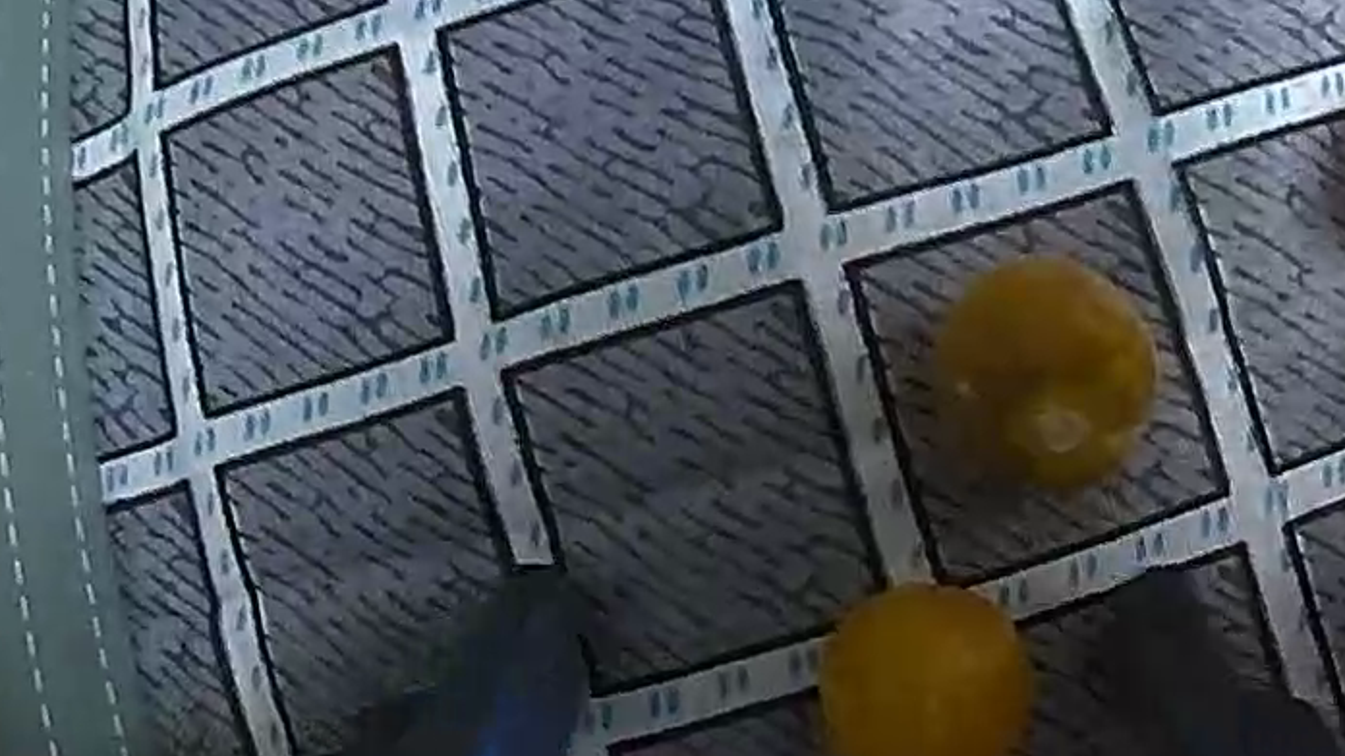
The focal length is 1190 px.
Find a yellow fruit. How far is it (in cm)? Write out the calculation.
Pixel: (928, 669)
Opposite edges: (820, 690), (1030, 690)
Size in pixels = 1030 - 820 = 210 px
Physical size: about 2.1 cm
Distance = focal length * physical size / size in pixels = 1190 * 2.1 / 210 = 11.9 cm
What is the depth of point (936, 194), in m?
0.132
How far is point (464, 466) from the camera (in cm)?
12.6
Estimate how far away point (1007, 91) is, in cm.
13.5
